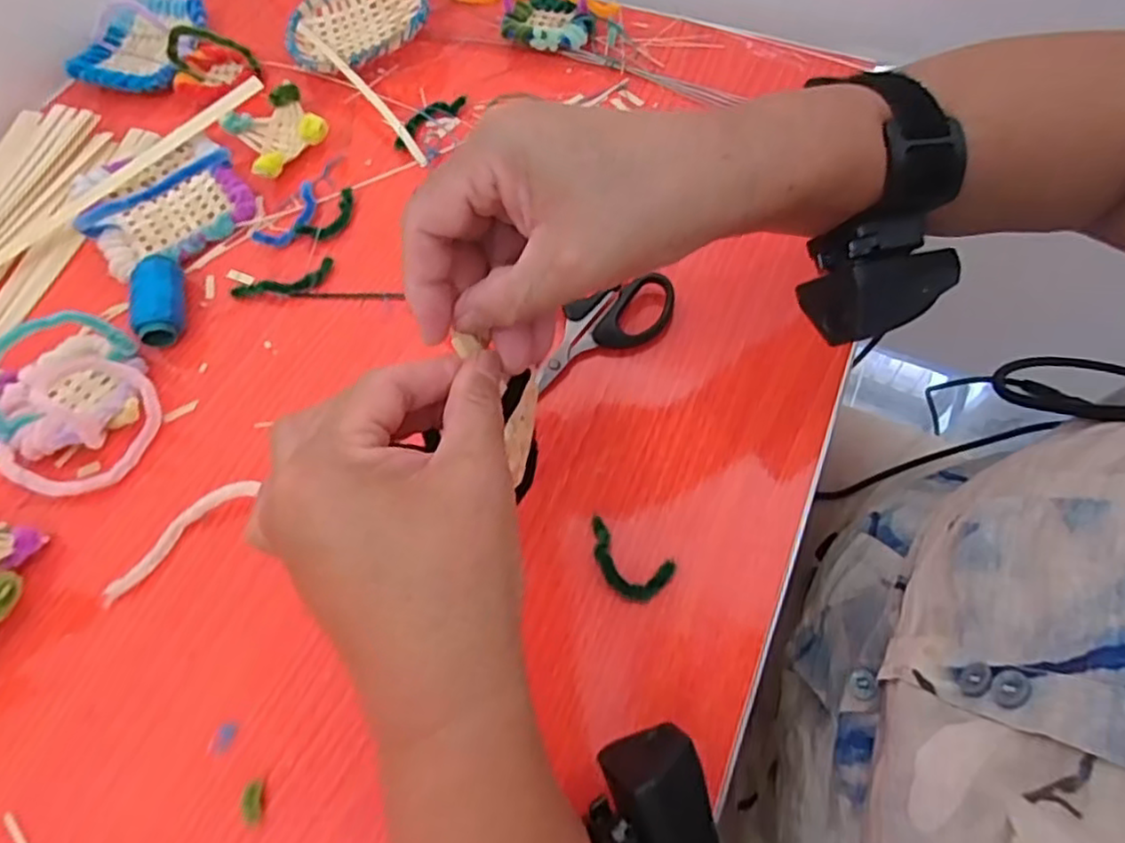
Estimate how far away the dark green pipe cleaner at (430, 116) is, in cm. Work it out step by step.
Endpoints: (406, 130), (467, 95)
Actual size ≈ 4.8 cm
Size in pixels = √((467 - 406)² + (130 - 95)²) = 70 px
Focal length ≈ 700 px
Distance = focal length × actual size / size in pixels = 700 × 4.8 / 70 = 48.0 cm
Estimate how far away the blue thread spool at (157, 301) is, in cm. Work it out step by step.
Endpoints: (158, 253), (158, 348)
Actual size ≈ 5.5 cm
Size in pixels = 348 - 253 = 95 px
Distance = focal length × actual size / size in pixels = 700 × 5.5 / 95 = 40.5 cm
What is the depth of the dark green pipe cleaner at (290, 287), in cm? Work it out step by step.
Endpoints: (230, 295), (334, 264)
Actual size ≈ 6.4 cm
Size in pixels = √((334 - 230)² + (295 - 264)²) = 109 px
Distance = focal length × actual size / size in pixels = 700 × 6.4 / 109 = 41.1 cm
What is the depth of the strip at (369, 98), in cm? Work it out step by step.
Endpoints: (300, 22), (428, 163)
Actual size ≈ 13.3 cm
Size in pixels = √((428 - 300)² + (163 - 22)²) = 190 px
Distance = focal length × actual size / size in pixels = 700 × 13.3 / 190 = 49.0 cm
